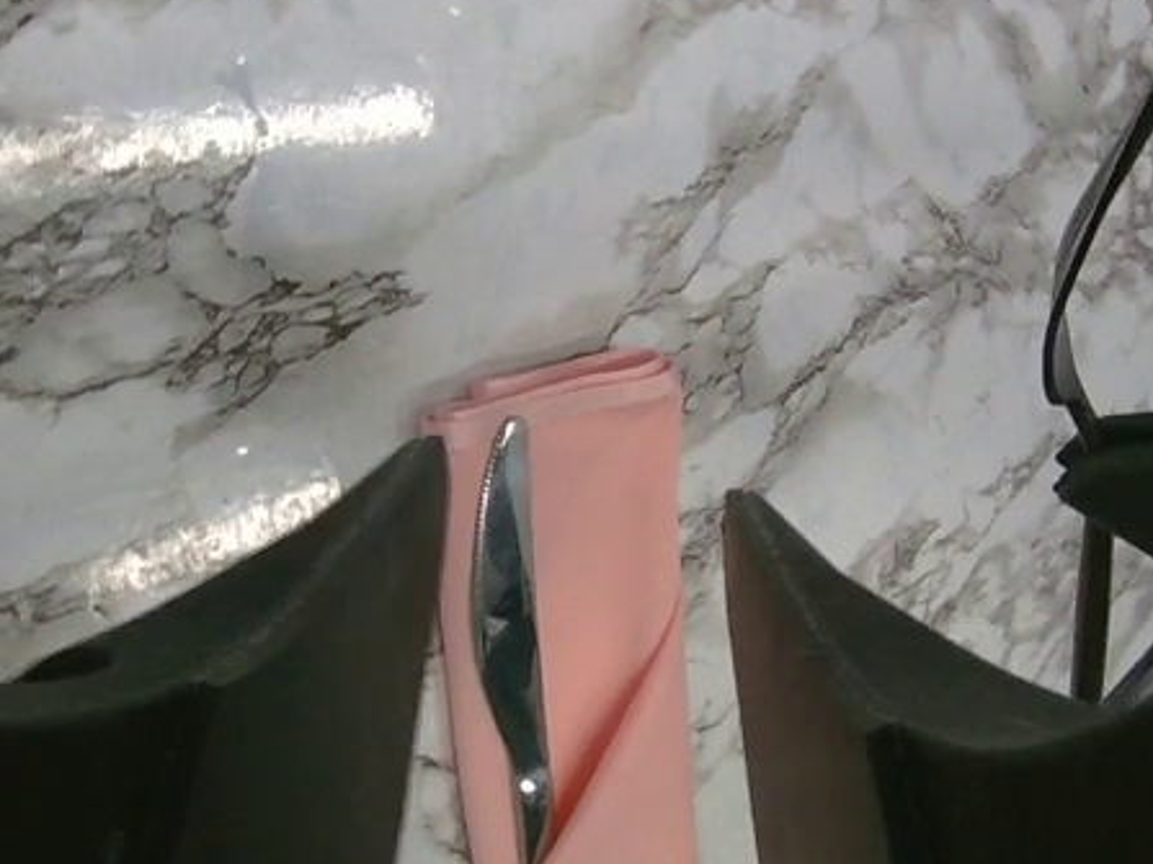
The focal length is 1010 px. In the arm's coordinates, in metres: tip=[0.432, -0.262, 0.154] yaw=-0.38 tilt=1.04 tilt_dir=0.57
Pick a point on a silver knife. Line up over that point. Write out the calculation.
Silver knife: at (506, 646)
Spot straight below the gripper: (221, 429)
Offset right in the picture ≈ 0.075 m
Offset up in the picture ≈ -0.069 m
Picture right, in the arm's axes = (cos(yaw), sin(yaw)) = (cos(-0.38), sin(-0.38)) = (0.929, -0.371)
Picture up, in the arm's axes = (-sin(yaw), cos(yaw)) = (0.371, 0.929)
Move = offset right × picture right + offset up × picture up = 0.075 × (0.929, -0.371) + (-0.069) × (0.371, 0.929) = (0.044, -0.092) m
Goal = tip + move = (0.432, -0.262) + (0.044, -0.092) = (0.476, -0.354) m
Distance to move = √(0.044² + (-0.092)²) = 0.102 m
Lined up before moving (within 0.02 m)? 0.102 ≥ 0.02, so no
